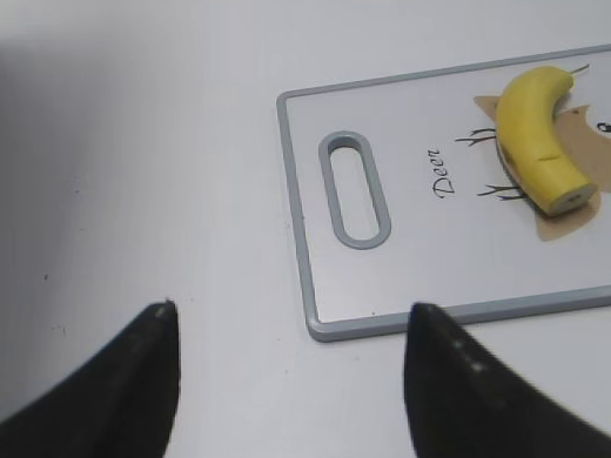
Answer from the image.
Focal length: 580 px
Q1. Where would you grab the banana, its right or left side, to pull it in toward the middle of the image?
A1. Left

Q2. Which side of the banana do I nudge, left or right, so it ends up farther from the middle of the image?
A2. Left

